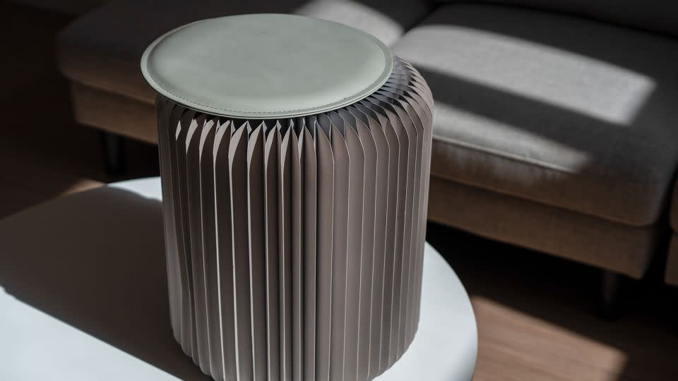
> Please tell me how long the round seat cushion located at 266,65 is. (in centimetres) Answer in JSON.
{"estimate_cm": 28}
